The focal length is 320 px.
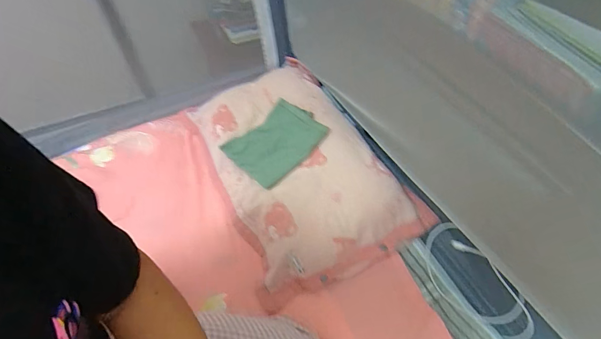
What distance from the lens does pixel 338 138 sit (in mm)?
703

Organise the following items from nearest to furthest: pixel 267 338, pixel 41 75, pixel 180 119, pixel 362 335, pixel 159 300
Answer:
pixel 159 300
pixel 267 338
pixel 362 335
pixel 180 119
pixel 41 75

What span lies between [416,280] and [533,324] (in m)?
0.18

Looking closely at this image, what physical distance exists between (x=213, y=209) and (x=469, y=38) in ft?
2.05

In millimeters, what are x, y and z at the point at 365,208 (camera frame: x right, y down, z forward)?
(120, 73, 591)

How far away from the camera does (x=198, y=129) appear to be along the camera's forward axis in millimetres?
788

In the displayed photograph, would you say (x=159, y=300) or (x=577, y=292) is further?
(x=577, y=292)

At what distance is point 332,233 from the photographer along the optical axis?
22.87 inches

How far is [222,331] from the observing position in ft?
1.50

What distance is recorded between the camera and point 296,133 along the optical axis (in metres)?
0.70

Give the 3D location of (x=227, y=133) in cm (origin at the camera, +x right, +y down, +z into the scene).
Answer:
(-16.7, -8.3, 73.5)

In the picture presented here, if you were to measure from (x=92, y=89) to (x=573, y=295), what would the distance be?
155.0cm

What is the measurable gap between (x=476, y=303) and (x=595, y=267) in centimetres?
18.3

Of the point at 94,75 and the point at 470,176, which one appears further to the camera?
the point at 94,75

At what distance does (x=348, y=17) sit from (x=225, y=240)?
695 mm

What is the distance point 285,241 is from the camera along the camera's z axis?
1.934 ft

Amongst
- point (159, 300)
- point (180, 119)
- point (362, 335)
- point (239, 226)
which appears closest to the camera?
point (159, 300)

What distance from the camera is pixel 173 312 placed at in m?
0.34

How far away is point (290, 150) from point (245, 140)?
0.10 m

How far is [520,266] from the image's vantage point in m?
0.53

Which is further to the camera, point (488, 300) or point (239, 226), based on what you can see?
point (239, 226)

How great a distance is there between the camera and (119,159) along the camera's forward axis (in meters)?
0.78

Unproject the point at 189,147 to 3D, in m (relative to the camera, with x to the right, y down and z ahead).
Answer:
(-0.273, -0.053, 0.784)
